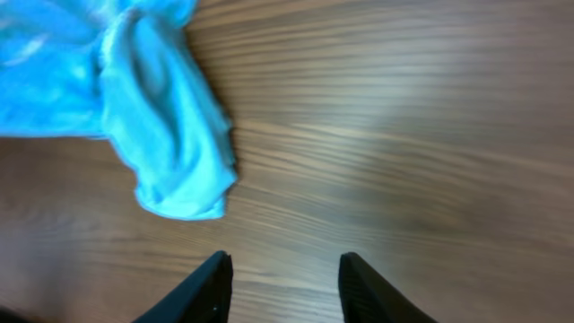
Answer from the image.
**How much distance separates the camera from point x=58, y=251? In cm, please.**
43.3

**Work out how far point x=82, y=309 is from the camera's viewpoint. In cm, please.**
43.3

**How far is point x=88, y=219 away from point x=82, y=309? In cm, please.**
14.8

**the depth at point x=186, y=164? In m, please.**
0.294

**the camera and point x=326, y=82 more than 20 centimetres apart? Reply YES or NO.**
YES

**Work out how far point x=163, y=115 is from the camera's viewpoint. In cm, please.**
28.2

